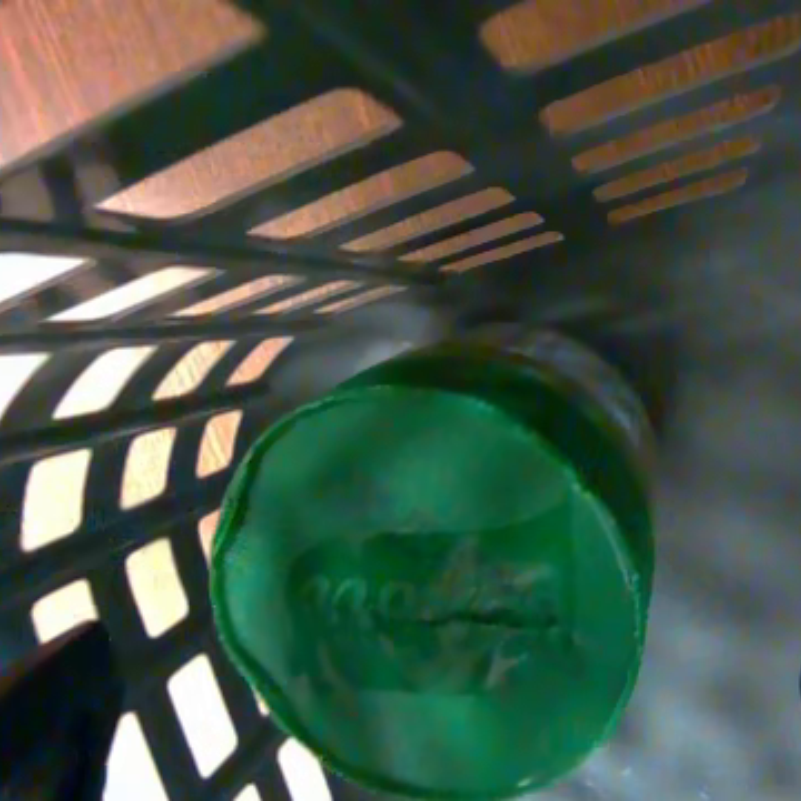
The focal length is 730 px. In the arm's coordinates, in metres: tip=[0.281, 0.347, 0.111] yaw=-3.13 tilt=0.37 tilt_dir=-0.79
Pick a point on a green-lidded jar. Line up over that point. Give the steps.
Green-lidded jar: pixel (432, 548)
Spot straight below the gripper: (475, 627)
Error right in the picture ≈ -0.007 m
Error up in the picture ≈ 0.011 m
Picture right, in the arm's axes = (cos(yaw), sin(yaw)) = (cos(-3.13), sin(-3.13)) = (-1.000, -0.012)
Picture up, in the arm's axes = (-sin(yaw), cos(yaw)) = (0.012, -1.000)
Move = error right * picture right + error up * picture up = -0.007 * (-1.000, -0.012) + 0.011 * (0.012, -1.000) = (0.007, -0.011) m
Target = tip + move = (0.281, 0.347) + (0.007, -0.011) = (0.288, 0.336) m
Distance to move = sqrt(0.007^2 + (-0.011)^2) = 0.013 m
Lined up to begin with (within 0.02 m)? 0.013 < 0.02, so yes
